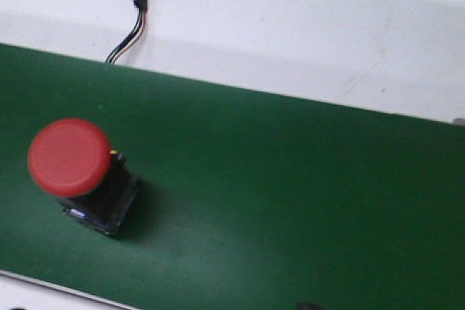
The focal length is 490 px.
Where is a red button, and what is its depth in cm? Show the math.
Pixel: (69, 153)
Endpoints: (28, 157), (110, 157)
Size in the image = 110 - 28 = 82 px
True size: about 3.5 cm
Distance = focal length * true size / size in the image = 490 * 3.5 / 82 = 20.9 cm
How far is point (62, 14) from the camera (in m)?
0.416
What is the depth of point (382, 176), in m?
0.273
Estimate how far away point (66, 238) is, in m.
0.286
